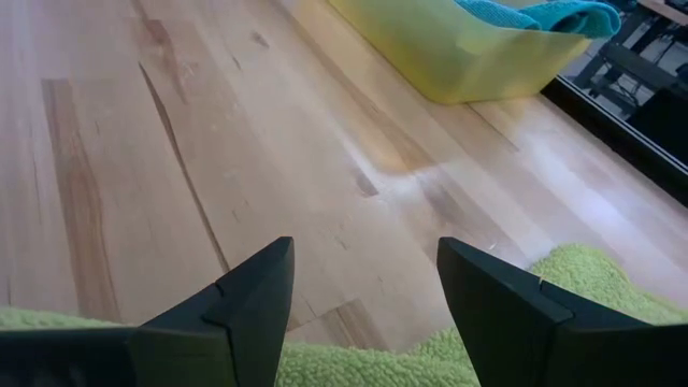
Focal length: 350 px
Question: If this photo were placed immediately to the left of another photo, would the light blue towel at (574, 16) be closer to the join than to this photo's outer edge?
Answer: Yes

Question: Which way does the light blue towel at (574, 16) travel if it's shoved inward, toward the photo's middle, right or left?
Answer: Left

